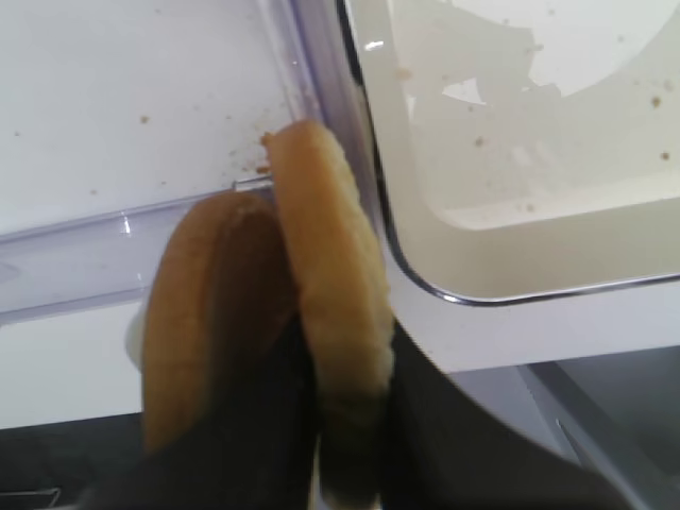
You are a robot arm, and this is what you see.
<question>Which one is closer to the lens, pixel x=248, y=430 or pixel x=82, y=402, in this image?
[a] pixel x=248, y=430
[b] pixel x=82, y=402</question>
<answer>[a] pixel x=248, y=430</answer>
<question>Of the two, pixel x=427, y=220 and pixel x=373, y=344, which one is farther back?
[a] pixel x=373, y=344
[b] pixel x=427, y=220</question>
<answer>[b] pixel x=427, y=220</answer>
<question>Is pixel x=636, y=321 further away from the camera than pixel x=283, y=361?
[a] Yes
[b] No</question>
<answer>[a] Yes</answer>
<question>distance from camera to pixel x=512, y=463?
[a] 1.6 inches
[b] 1.0 inches
[c] 0.7 inches
[d] 2.4 inches</question>
<answer>[d] 2.4 inches</answer>
